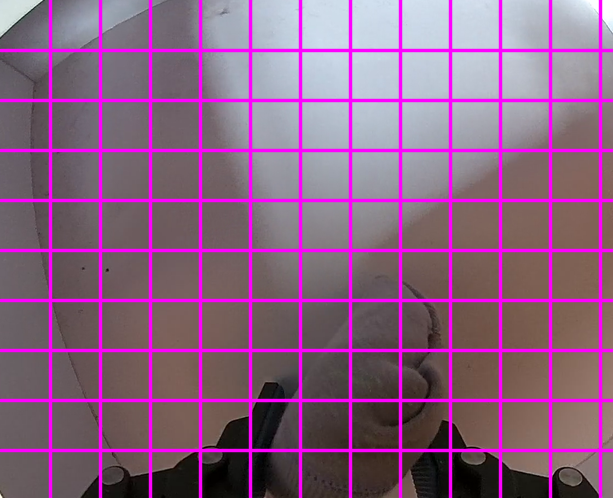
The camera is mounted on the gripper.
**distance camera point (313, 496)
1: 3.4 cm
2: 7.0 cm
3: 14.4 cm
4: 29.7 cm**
2

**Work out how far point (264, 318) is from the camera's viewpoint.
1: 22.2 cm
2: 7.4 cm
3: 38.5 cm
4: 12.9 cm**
4

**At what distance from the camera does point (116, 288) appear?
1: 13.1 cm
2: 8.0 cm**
1

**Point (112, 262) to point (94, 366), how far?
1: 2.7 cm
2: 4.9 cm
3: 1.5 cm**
2

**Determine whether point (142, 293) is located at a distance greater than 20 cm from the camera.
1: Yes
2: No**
2

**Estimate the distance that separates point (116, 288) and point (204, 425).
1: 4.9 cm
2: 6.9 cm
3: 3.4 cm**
2

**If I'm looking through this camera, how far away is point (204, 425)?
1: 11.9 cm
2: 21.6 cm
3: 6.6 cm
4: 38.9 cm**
1

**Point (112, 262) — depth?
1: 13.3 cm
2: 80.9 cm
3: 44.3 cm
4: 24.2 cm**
1

